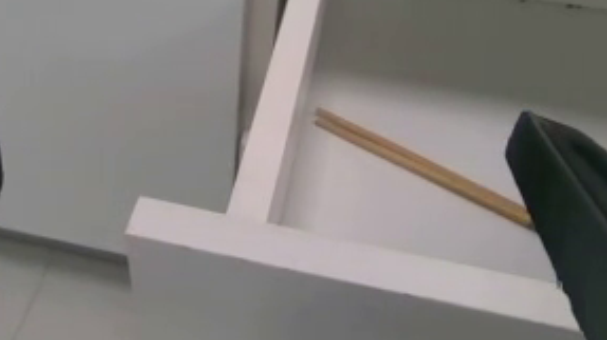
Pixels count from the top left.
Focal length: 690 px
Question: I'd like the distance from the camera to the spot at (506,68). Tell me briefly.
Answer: Roughly 0.571 m.

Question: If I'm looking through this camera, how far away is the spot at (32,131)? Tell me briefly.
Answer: About 0.566 m from the camera.

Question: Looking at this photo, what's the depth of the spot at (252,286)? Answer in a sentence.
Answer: It's roughly 0.247 m from the lens.

